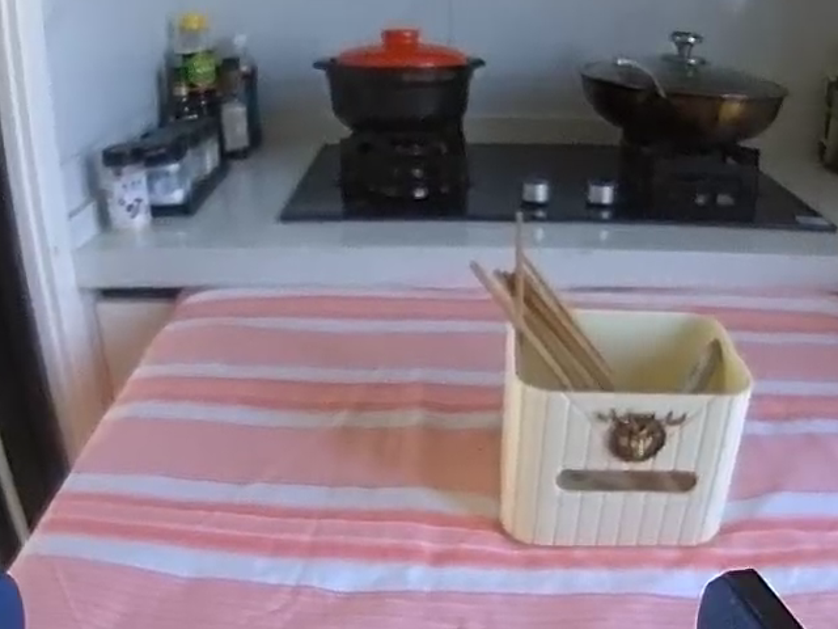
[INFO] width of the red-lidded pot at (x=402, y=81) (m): 0.205
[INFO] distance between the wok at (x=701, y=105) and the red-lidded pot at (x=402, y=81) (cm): 41.0
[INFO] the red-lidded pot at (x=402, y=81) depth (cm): 107.4
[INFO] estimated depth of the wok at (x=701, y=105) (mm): 983
